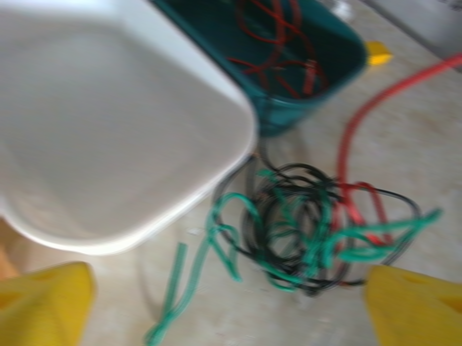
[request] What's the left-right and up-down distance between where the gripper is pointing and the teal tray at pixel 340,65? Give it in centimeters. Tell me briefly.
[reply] About 12.1 centimeters right and 4.5 centimeters up.
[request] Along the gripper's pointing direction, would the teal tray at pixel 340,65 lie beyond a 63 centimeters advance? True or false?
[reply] False
